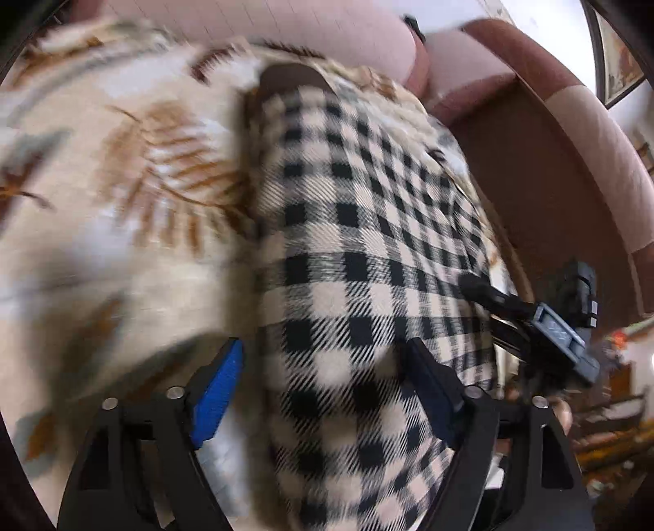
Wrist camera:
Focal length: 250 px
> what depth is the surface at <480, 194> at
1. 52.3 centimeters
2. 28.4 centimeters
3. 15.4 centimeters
1. 52.3 centimeters
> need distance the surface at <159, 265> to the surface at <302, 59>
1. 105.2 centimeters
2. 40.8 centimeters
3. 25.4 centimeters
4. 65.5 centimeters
2. 40.8 centimeters
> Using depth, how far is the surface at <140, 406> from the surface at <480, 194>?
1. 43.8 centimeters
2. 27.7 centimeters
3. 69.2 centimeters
3. 69.2 centimeters
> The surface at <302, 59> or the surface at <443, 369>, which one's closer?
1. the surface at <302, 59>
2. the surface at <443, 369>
2. the surface at <443, 369>
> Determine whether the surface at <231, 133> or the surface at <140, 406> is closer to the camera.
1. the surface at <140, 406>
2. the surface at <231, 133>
1. the surface at <140, 406>
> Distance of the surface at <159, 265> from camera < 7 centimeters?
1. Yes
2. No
2. No
